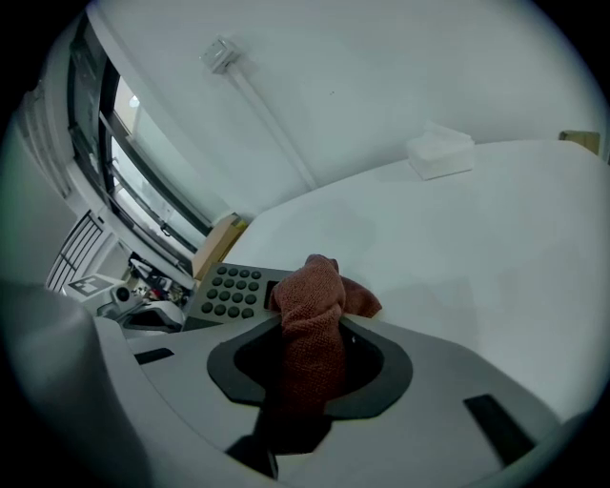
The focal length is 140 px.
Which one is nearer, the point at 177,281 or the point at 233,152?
the point at 233,152

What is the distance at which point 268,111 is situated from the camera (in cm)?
30.6

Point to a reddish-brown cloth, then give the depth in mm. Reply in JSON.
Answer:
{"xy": [318, 286], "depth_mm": 94}

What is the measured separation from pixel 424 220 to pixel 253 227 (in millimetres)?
511

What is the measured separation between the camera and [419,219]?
0.166 meters

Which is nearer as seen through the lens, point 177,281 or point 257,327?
point 257,327

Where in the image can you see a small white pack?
(439,152)

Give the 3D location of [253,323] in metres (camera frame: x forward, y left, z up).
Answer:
(0.076, 0.033, -0.048)

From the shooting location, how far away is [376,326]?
0.075m

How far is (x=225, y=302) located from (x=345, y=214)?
0.761ft

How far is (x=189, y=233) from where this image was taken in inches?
56.58

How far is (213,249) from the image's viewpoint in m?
0.483

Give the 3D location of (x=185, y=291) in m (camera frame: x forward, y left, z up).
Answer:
(2.587, 2.808, -1.103)

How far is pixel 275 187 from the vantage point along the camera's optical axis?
485 millimetres

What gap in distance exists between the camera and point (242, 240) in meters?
0.488

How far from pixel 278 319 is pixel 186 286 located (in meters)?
3.823

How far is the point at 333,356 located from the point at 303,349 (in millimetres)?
17

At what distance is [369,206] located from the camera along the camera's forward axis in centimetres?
24.0

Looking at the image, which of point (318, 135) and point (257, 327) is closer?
point (257, 327)
